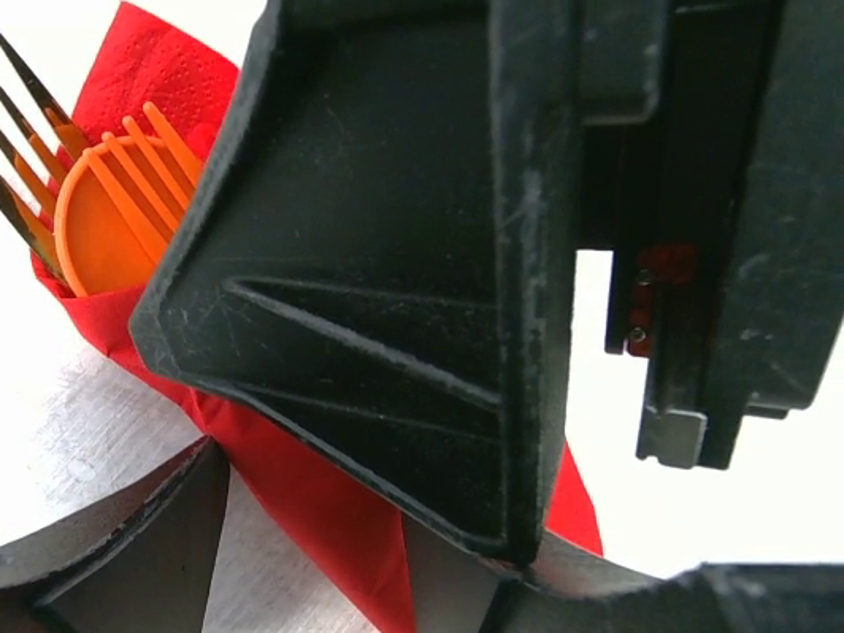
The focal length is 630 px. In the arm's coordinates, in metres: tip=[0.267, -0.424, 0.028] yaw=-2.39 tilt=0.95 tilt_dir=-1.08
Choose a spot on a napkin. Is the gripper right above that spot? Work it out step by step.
Napkin: at (348, 530)
Where the gripper would land: (312, 446)
Offset right in the picture ≈ 0.005 m
Offset up in the picture ≈ -0.018 m
Picture right, in the arm's axes = (cos(yaw), sin(yaw)) = (cos(-2.39), sin(-2.39)) = (-0.731, -0.683)
Picture up, in the arm's axes = (-sin(yaw), cos(yaw)) = (0.683, -0.731)
Move = offset right × picture right + offset up × picture up = 0.005 × (-0.731, -0.683) + (-0.018) × (0.683, -0.731) = (-0.016, 0.010) m
Goal = tip + move = (0.267, -0.424) + (-0.016, 0.010) = (0.251, -0.414) m
Distance to move = √((-0.016)² + 0.010²) = 0.019 m
Lined up (within 0.02 m)? 0.019 < 0.02, so yes
